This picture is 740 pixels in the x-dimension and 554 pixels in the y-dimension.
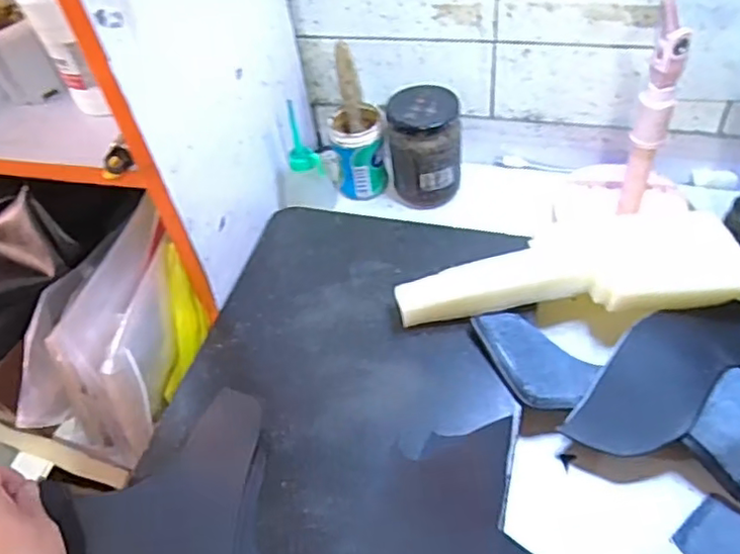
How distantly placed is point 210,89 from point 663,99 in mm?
328

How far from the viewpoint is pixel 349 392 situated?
0.48m

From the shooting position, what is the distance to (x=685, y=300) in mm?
476

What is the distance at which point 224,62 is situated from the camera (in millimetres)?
506

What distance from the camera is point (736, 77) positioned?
0.55m

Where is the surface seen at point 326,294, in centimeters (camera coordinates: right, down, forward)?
(-3.6, 1.5, 53.7)

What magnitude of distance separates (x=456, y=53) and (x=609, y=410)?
35.1 cm

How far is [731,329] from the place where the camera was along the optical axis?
0.48 meters

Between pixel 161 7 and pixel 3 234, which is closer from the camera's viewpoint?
pixel 161 7

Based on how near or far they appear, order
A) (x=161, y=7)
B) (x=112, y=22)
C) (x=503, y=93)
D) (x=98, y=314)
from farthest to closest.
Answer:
(x=503, y=93)
(x=98, y=314)
(x=161, y=7)
(x=112, y=22)

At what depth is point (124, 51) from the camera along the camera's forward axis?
0.39m

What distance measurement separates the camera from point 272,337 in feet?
1.70

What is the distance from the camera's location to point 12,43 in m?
0.49

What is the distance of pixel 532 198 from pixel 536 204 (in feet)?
0.04

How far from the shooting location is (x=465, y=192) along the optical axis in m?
0.64

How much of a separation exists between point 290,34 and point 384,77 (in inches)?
3.91

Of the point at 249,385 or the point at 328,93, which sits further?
the point at 328,93

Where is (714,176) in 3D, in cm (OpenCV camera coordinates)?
(31.9, -9.3, 60.6)

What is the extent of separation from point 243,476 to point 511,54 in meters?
0.43

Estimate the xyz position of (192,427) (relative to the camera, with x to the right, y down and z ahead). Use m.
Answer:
(-0.131, 0.111, 0.473)

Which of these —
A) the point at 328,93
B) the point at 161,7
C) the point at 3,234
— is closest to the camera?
the point at 161,7

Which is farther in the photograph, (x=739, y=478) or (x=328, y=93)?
(x=328, y=93)
